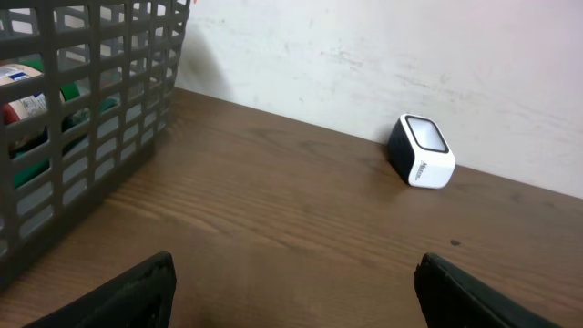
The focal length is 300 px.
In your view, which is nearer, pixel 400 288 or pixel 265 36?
pixel 400 288

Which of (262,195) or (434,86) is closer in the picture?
(262,195)

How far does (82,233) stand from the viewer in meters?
0.27

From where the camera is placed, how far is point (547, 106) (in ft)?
1.91

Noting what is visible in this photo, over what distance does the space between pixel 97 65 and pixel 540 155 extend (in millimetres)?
807

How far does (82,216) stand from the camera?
0.932 feet

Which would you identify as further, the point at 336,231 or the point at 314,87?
the point at 314,87

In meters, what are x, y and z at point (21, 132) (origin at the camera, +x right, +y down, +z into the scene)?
(-0.160, -0.019, 0.172)

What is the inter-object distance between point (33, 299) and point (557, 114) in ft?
2.75

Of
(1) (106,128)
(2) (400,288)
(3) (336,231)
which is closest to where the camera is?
(1) (106,128)

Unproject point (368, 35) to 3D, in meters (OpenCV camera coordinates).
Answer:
(0.135, -0.235, 0.535)

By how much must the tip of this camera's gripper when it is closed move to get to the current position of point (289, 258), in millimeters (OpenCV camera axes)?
(-4, 65, 218)

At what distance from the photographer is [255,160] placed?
1.480 ft

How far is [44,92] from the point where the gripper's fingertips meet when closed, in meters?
0.19

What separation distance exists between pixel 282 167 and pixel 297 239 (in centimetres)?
14.5

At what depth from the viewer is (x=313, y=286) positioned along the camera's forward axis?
29.2 centimetres

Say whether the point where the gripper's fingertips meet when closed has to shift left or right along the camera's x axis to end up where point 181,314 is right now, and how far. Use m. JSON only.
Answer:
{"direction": "left", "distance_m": 0.089}

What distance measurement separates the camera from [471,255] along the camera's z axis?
40.0 cm

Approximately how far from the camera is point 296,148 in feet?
1.71

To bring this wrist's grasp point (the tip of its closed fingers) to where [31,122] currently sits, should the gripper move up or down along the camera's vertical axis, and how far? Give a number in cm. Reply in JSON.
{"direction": "up", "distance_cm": 5.9}

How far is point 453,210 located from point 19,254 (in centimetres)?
54.0

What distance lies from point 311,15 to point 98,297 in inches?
21.68

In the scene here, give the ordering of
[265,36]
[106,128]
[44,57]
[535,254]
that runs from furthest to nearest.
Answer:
[265,36] → [535,254] → [106,128] → [44,57]

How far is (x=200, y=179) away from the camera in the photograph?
15.03 inches

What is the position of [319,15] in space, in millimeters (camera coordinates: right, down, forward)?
(45, -264, 524)

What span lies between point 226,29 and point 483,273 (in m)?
0.56

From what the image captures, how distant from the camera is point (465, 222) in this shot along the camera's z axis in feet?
1.53
